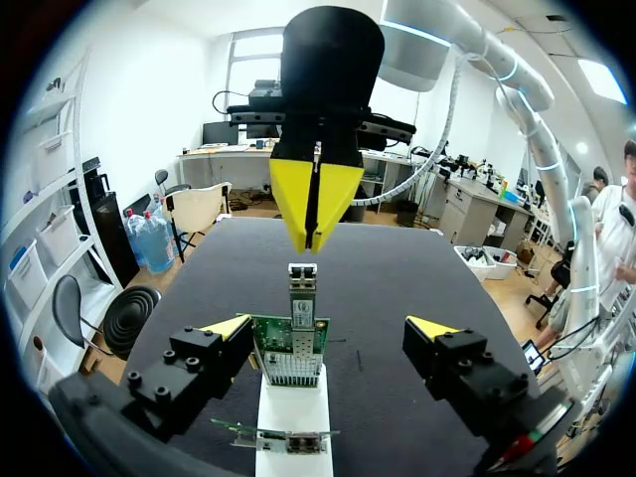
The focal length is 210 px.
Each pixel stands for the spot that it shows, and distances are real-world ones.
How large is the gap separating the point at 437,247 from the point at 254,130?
2.531 meters

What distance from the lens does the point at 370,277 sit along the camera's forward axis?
1.335 feet

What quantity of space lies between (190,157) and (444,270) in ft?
8.602

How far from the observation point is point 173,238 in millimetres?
1388

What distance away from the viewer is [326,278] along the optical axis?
39.2 cm

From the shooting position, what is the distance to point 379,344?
276mm

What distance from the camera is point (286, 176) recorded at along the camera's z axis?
10.1 cm

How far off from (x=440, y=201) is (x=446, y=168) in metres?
0.387

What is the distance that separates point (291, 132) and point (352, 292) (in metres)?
0.301

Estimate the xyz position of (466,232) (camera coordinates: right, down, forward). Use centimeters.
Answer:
(127.8, -10.1, 161.9)

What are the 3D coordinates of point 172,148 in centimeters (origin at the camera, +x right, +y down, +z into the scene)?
(-190.1, -115.7, 184.0)

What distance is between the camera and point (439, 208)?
2.022 metres

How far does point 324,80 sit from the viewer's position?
0.374 feet

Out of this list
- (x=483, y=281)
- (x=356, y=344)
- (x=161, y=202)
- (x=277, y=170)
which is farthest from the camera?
(x=483, y=281)

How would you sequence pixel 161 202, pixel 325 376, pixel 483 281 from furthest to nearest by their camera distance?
pixel 483 281 > pixel 161 202 > pixel 325 376

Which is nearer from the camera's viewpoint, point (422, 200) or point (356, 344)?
point (356, 344)

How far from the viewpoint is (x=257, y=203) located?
8.669 ft

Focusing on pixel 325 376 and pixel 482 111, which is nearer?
pixel 325 376

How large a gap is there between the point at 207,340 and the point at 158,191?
2.578 m

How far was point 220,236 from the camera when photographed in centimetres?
47.6

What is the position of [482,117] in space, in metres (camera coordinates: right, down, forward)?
(2.304, -1.866, 2.043)

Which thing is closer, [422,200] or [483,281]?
[483,281]

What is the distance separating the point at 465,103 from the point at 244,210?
3.442m
